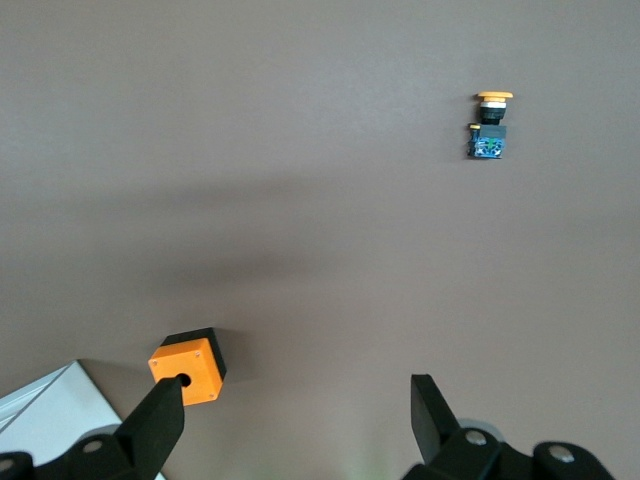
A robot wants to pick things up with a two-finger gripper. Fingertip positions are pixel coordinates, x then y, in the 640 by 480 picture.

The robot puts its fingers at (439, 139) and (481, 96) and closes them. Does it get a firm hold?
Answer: No

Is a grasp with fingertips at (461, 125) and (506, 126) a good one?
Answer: Yes

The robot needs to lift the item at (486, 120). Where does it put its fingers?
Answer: [[481, 163], [495, 88]]

